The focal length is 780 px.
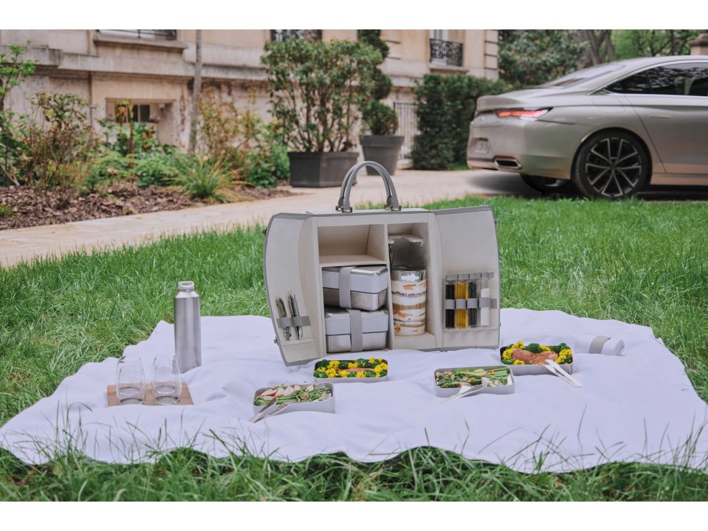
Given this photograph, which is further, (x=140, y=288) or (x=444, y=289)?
(x=140, y=288)

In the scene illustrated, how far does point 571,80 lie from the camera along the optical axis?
7.91 m

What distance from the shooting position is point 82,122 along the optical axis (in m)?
8.14

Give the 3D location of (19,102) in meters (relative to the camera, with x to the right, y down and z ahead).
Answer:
(-4.64, -2.26, 10.86)

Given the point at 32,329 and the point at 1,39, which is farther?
the point at 1,39

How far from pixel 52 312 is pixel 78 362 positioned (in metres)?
0.69

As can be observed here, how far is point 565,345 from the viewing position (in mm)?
2931

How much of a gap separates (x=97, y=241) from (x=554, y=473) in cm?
442

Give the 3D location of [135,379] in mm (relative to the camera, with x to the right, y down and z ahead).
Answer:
(-703, 369, 2530)

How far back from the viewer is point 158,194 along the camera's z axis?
8.20m

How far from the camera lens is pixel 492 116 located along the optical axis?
7913mm

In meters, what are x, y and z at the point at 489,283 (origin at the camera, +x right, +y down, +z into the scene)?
(0.54, 0.07, 3.11)

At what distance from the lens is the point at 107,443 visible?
82.8 inches

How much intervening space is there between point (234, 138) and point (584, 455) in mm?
7956

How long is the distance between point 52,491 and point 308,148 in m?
8.68

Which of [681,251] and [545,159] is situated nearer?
[681,251]

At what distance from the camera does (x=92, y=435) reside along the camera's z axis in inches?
84.4

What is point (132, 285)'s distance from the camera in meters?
3.93

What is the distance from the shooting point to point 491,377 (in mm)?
2576

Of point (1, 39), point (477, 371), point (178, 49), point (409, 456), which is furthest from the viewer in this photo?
point (178, 49)

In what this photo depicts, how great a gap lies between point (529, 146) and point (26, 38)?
729 centimetres

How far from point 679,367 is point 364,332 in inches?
45.2

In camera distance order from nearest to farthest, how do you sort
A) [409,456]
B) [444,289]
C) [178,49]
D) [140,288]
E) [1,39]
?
[409,456]
[444,289]
[140,288]
[1,39]
[178,49]
